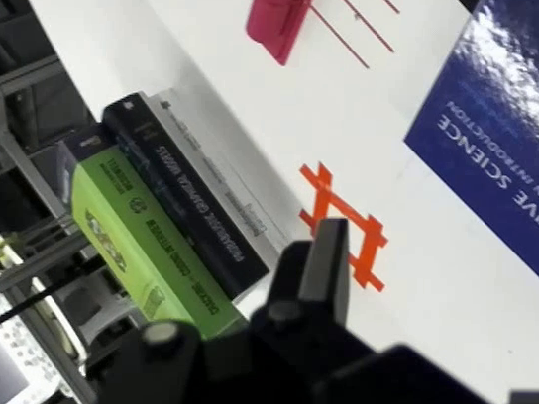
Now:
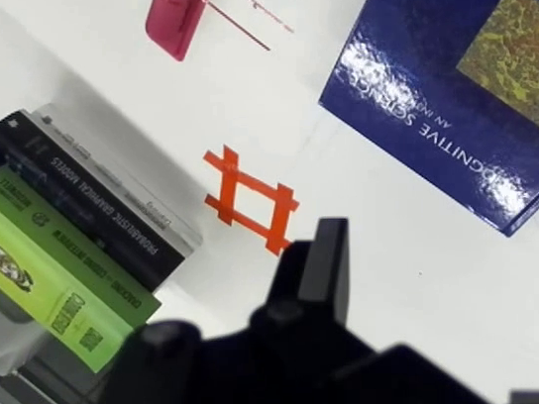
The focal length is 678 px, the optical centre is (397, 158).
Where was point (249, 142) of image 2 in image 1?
[342, 163]
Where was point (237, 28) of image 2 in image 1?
[338, 38]
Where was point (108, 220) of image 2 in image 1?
[200, 218]
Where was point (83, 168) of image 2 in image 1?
[187, 160]
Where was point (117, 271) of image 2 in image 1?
[201, 272]
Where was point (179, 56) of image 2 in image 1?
[282, 61]
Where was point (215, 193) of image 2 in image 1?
[309, 210]
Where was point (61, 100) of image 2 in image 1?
[181, 87]
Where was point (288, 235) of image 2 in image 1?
[375, 269]
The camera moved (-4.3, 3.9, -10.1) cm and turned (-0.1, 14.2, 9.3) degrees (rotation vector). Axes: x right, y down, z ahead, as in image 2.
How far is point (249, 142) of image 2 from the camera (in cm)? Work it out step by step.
In image 1: (342, 163)
Lens distortion: small
Corrected for the turn = (342, 163) rotated by (0.1, -14.2, -9.3) degrees = (168, 185)
Disparity in x = 168 − 249 = -81 px
Pixels from centre = 168 − 397 = -229 px
Depth = (focal length × move right − pixels from centre × move ahead) / disparity = (678 × (-4.3) − (-229) × (-10.1)) / (-81) = (-2915.4 − 2312.9) / (-81) = -5228.3 / (-81) = 64.5 cm
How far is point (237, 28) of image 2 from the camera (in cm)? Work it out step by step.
In image 1: (338, 38)
Lens distortion: small
Corrected for the turn = (338, 38) rotated by (0.1, -14.2, -9.3) degrees = (142, 56)
Disparity in x = 142 − 237 = -95 px
Pixels from centre = 142 − 397 = -255 px
Depth = (focal length × move right − pixels from centre × move ahead) / disparity = (678 × (-4.3) − (-255) × (-10.1)) / (-95) = (-2915.4 − 2575.5) / (-95) = -5490.9 / (-95) = 57.8 cm
